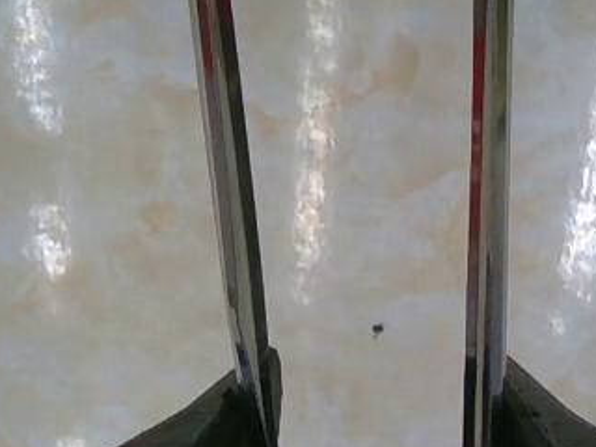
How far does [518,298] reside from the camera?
285 mm

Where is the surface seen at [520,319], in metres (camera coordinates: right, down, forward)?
(0.091, 0.039, 0.288)

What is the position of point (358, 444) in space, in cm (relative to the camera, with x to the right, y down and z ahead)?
(2.7, 9.9, 32.0)

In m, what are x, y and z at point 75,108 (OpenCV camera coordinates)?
(-0.083, -0.043, 0.292)

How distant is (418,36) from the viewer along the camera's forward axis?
26.0 cm

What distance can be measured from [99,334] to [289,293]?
0.086 metres

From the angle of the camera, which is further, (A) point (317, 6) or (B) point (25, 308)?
(B) point (25, 308)

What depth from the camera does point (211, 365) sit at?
0.319 metres

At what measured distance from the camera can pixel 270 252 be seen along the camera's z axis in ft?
0.976

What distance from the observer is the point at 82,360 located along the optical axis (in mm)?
329

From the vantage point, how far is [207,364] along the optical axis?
319 millimetres

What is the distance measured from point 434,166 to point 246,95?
75mm

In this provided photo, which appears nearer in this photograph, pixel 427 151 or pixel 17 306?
pixel 427 151

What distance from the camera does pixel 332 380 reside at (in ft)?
1.022

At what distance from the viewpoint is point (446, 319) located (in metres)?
0.293

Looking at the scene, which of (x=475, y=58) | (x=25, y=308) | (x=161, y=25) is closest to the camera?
(x=475, y=58)

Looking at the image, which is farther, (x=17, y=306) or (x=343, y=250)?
(x=17, y=306)

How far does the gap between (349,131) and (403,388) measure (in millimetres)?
112

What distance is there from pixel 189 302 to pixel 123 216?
43mm

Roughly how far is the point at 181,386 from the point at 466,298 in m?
0.130

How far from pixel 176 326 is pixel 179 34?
0.391ft

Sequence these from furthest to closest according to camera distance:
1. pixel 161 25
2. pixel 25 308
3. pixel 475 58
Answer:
1. pixel 25 308
2. pixel 161 25
3. pixel 475 58

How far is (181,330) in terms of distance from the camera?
0.316 meters
